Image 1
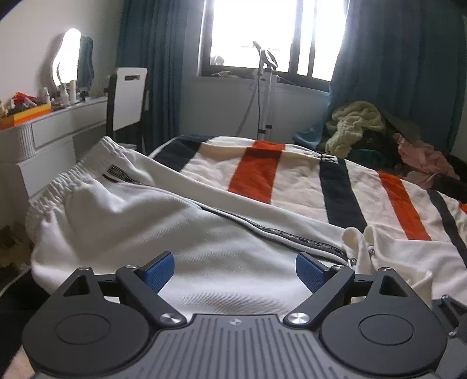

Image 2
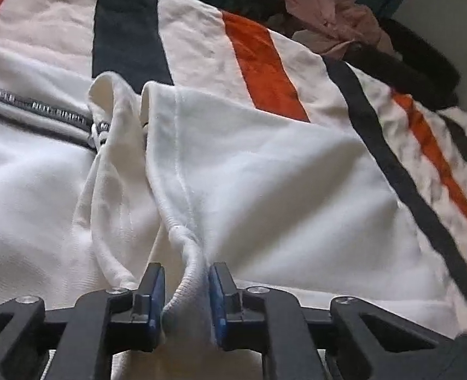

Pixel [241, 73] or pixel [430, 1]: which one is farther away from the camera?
Pixel [430, 1].
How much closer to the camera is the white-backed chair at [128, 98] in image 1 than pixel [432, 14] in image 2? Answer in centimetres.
79.3 cm.
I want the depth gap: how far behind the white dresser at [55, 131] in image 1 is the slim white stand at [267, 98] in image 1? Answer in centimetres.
74.1 cm.
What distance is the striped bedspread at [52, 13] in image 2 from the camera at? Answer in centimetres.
40.9 cm.
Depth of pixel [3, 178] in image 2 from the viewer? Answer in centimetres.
19.3 cm.
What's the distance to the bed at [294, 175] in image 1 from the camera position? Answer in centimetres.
51.4 cm.
